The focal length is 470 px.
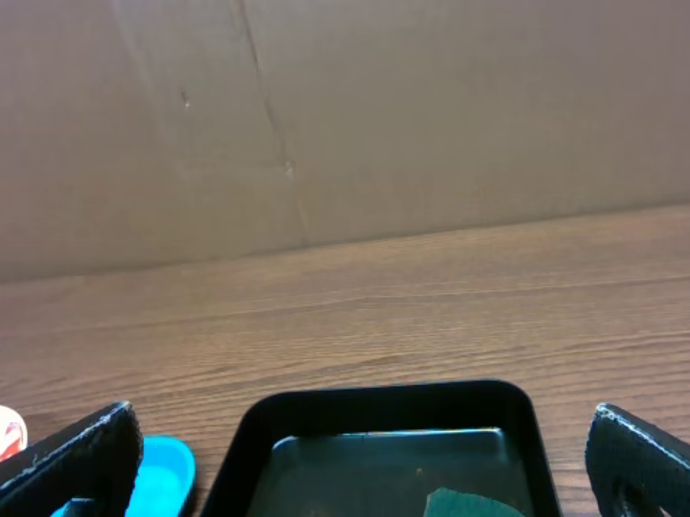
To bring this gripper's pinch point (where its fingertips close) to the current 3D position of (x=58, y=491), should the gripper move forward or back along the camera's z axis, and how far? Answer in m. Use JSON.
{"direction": "back", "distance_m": 0.023}

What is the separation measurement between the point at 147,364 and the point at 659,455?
0.487m

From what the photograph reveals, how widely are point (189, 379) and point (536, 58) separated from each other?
499 millimetres

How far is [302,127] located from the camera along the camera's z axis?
1.913 feet

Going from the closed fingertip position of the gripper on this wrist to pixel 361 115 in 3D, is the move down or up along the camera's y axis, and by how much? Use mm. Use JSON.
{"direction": "up", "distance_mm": 209}

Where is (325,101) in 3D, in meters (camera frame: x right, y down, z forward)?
(-0.023, -0.190, 0.563)

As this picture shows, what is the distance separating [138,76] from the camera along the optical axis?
0.578 metres

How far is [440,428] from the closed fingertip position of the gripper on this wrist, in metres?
0.245

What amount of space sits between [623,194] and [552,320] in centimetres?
26.7

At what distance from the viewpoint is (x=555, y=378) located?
34.7cm

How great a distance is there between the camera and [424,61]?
52.7cm

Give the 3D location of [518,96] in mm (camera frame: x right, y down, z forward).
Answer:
(202, -188, 533)

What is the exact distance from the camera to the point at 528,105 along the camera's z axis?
53.6 cm

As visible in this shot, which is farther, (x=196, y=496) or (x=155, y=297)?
(x=155, y=297)

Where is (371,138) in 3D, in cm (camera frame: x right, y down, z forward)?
(3.4, -14.9, 57.9)

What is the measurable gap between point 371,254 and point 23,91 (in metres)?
0.499

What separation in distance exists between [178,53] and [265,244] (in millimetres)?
268

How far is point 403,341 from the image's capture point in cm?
42.9

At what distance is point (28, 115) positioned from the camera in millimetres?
630

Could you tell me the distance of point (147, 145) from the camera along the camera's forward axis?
624 mm

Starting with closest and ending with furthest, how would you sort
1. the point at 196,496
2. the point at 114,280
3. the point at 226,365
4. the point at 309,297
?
the point at 196,496
the point at 226,365
the point at 309,297
the point at 114,280

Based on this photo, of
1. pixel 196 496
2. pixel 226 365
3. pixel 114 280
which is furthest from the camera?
pixel 114 280

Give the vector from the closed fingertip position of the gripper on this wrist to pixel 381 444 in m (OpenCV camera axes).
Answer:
(0.022, 0.093, 0.225)

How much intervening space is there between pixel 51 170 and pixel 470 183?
58.3 cm

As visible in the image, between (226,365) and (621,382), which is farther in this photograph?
(226,365)

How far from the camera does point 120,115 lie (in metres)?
0.607
